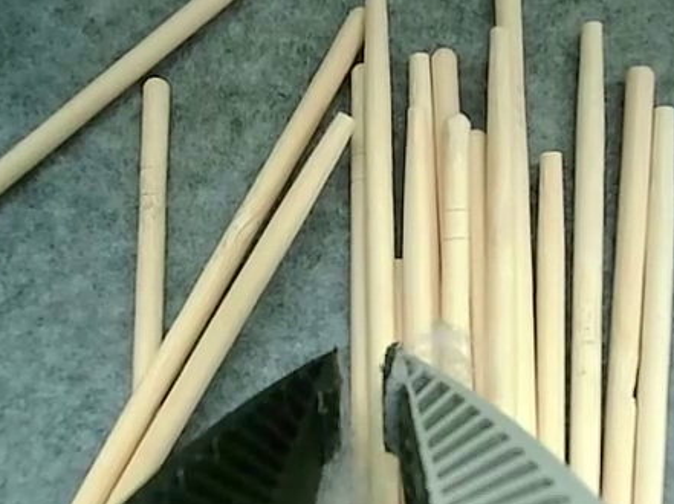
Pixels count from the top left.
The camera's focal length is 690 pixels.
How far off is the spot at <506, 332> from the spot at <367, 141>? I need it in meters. 0.046
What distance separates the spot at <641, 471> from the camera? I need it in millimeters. 129
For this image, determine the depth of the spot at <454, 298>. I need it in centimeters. 13.1
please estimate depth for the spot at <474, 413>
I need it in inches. 4.2
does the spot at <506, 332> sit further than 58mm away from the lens Yes
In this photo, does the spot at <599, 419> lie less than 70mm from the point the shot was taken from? No
